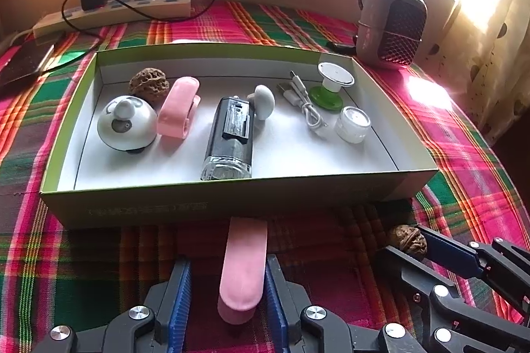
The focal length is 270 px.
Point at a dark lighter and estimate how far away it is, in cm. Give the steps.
Position in the image: (230, 139)
Opposite edges: (209, 138), (252, 140)
Span in pixels = √((252 − 209)² + (140 − 138)²) = 43 px
Physical span ≈ 2.5 cm
Depth = focal length × physical span / span in pixels = 270 × 2.5 / 43 = 15.7 cm
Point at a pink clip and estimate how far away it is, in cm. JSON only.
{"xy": [242, 272], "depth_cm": 10.9}
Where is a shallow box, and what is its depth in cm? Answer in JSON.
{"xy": [235, 198], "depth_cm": 12.7}
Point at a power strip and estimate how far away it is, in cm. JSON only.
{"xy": [122, 11], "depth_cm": 30.1}
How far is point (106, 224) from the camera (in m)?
0.130
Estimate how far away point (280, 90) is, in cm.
21.7
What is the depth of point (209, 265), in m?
0.131
